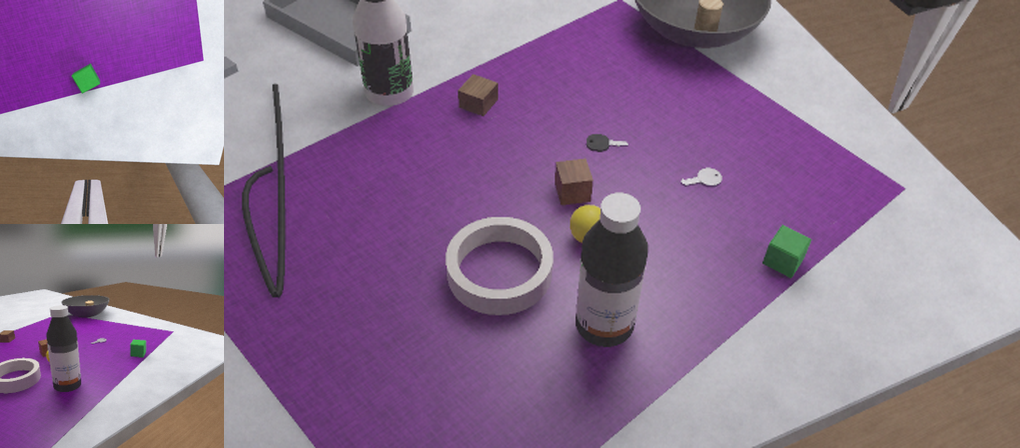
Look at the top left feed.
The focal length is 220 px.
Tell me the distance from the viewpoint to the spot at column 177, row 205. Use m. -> 1.507m
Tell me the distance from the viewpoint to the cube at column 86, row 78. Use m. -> 0.326m
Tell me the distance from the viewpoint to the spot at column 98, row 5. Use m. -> 0.323m
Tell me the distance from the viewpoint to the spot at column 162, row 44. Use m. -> 0.345m
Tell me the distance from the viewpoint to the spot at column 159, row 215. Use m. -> 1.528m
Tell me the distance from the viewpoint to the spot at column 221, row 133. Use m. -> 0.400m
